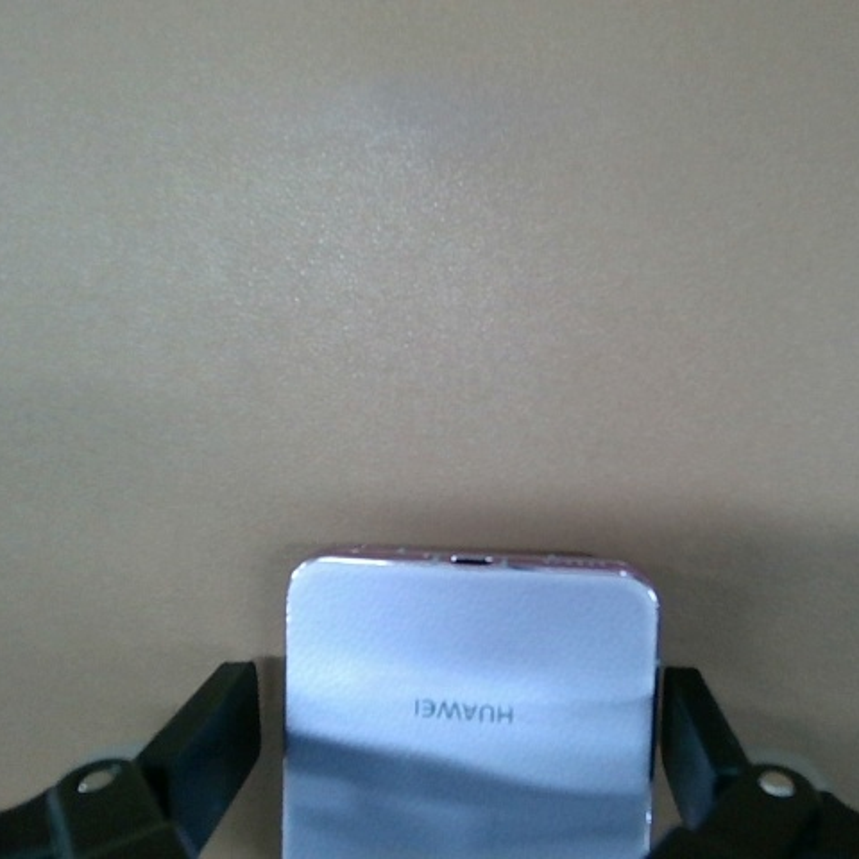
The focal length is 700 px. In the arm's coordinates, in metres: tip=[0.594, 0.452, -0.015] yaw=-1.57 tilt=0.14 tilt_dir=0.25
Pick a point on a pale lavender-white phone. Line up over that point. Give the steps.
Pale lavender-white phone: at (475, 700)
Going straight down, the gripper lands at: (467, 684)
Offset right in the image ≈ 0.004 m
Offset up in the image ≈ 0.008 m (measured in the arm's xy plane; from this camera angle, the point appears below the landing spot)
Image right, in the arm's axes = (cos(yaw), sin(yaw)) = (cos(-1.57), sin(-1.57)) = (0.001, -1.000)
Image up, in the arm's axes = (-sin(yaw), cos(yaw)) = (1.000, 0.001)
Move = offset right × image right + offset up × image up = 0.004 × (0.001, -1.000) + 0.008 × (1.000, 0.001) = (0.008, -0.004) m
Goal = tip + move = (0.594, 0.452) + (0.008, -0.004) = (0.602, 0.448) m
Length of the move = √(0.008² + (-0.004)²) = 0.009 m
Lined up already (within 0.02 m)? 0.009 < 0.02, so yes
